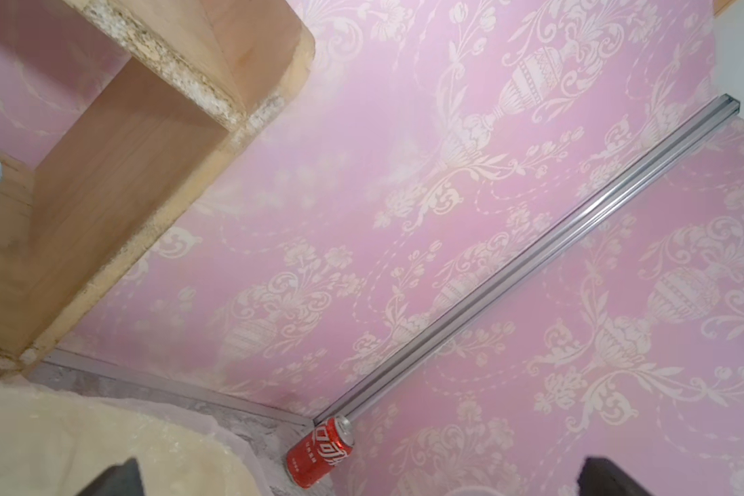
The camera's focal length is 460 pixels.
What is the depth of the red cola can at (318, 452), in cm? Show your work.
Physical size ≈ 12.3 cm
Opposite edges: (292, 476), (349, 426)
Apparent size = √((349 − 292)² + (476 − 426)²) = 76 px
Depth = focal length × physical size ÷ apparent size = 460 × 12.3 ÷ 76 = 74.4 cm
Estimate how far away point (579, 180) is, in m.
0.80
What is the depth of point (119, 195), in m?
0.30
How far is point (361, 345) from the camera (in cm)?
86.5
